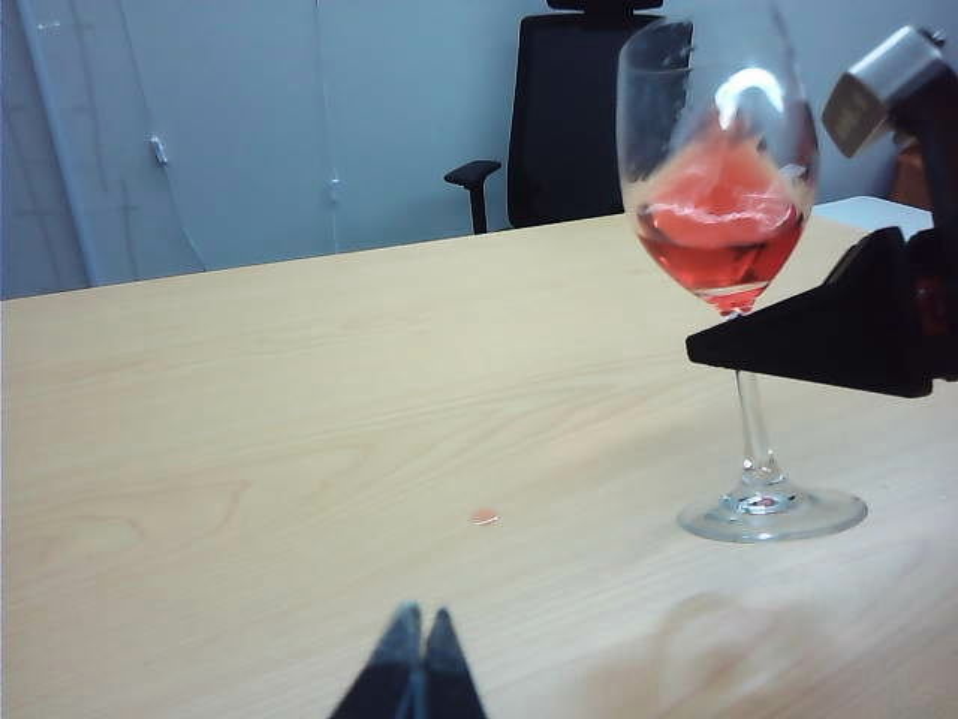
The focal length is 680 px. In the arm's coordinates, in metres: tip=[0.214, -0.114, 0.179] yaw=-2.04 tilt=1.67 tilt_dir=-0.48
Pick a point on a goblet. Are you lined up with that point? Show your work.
Goblet: pixel (719, 196)
Spot straight below the gripper: below the image
Gap right in the image ≈ 0.093 m
Gap up in the image ≈ 0.183 m
Image right, in the arm's axes = (cos(yaw), sin(yaw)) = (cos(-2.04), sin(-2.04)) = (-0.452, -0.892)
Image up, in the arm's axes = (-sin(yaw), cos(yaw)) = (0.892, -0.452)
Move = gap right · image right + gap up · image up = 0.093 · (-0.452, -0.892) + 0.183 · (0.892, -0.452) = (0.121, -0.166) m
Goal = tip + move = (0.214, -0.114) + (0.121, -0.166) = (0.335, -0.280) m
Length of the move = √(0.121² + (-0.166)²) = 0.205 m
Lined up (within 0.02 m)? 0.205 ≥ 0.02, so no
